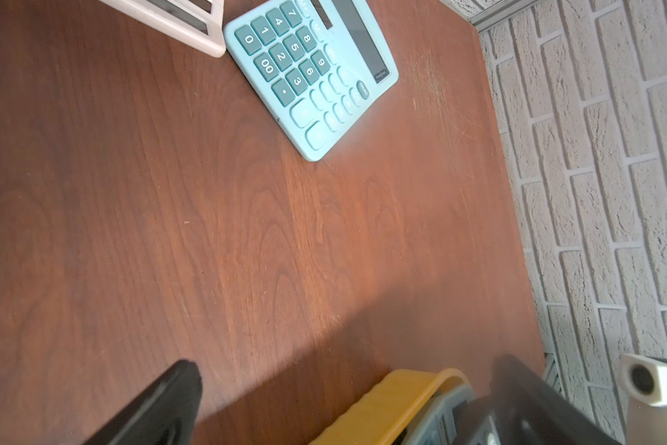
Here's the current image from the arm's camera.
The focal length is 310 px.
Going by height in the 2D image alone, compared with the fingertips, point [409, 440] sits lower.
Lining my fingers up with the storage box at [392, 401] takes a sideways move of 3 cm right.
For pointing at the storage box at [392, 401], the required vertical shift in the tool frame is down.
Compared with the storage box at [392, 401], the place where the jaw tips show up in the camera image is higher.
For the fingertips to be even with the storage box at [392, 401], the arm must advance 8 cm.
